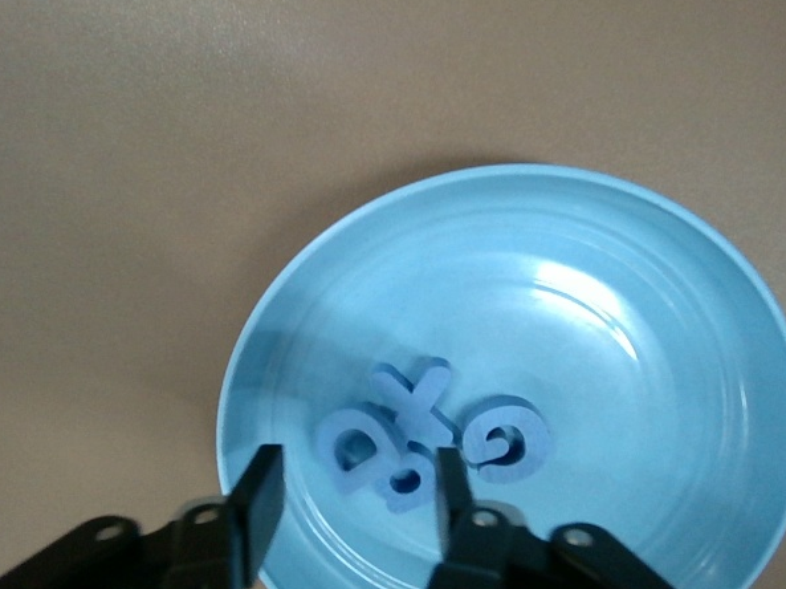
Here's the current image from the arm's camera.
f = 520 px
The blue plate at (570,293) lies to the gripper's right.
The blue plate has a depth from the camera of 7 in.
